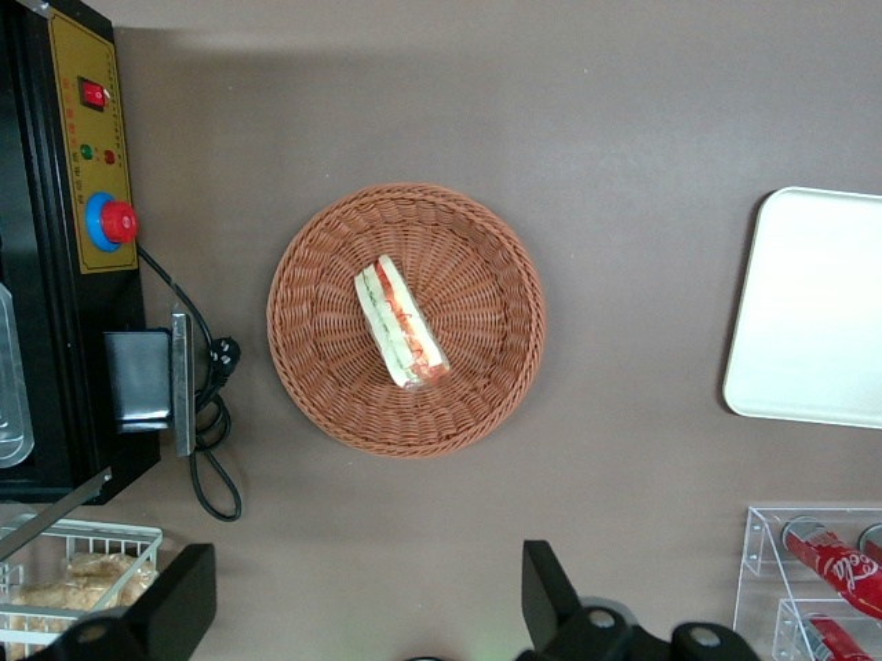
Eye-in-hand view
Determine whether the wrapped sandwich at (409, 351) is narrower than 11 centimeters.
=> Yes.
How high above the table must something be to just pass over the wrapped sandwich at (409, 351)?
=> 12.7 centimeters.
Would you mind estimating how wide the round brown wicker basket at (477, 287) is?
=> 29.2 centimeters.
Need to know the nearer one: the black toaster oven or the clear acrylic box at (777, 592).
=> The black toaster oven.
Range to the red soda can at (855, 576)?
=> 56.3 centimeters.
